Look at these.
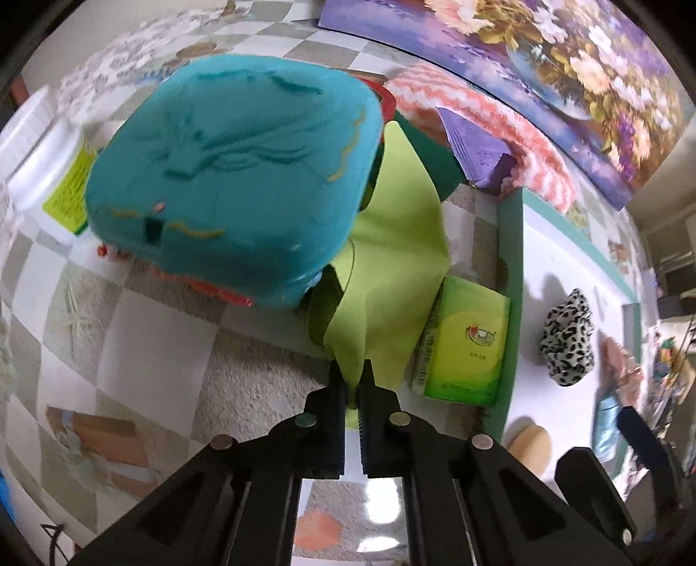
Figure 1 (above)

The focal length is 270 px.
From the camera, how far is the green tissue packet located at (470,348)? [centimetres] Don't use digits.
Twelve centimetres
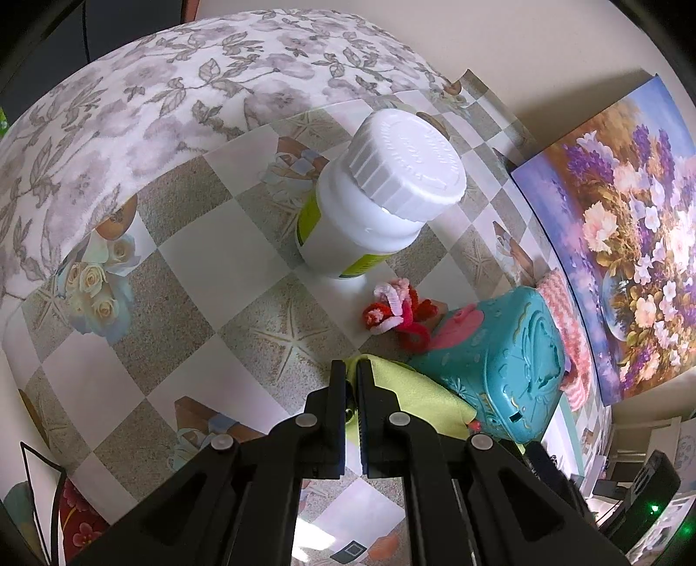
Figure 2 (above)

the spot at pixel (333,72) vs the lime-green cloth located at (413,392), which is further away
The spot at pixel (333,72)
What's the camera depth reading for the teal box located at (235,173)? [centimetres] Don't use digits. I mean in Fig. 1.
Five centimetres
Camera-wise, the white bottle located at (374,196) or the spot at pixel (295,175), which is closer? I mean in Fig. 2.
The white bottle located at (374,196)
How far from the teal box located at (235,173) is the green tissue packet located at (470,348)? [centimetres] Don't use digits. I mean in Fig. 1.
Twelve centimetres
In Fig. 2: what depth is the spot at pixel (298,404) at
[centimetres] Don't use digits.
Fifteen centimetres
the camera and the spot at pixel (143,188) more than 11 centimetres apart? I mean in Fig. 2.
Yes
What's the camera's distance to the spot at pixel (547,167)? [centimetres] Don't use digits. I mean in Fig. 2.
Twenty-eight centimetres
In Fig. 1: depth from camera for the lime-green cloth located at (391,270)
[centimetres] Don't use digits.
Twelve centimetres
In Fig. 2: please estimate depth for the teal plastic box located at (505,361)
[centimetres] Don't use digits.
Eleven centimetres
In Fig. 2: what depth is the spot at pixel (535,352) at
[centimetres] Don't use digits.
Twelve centimetres
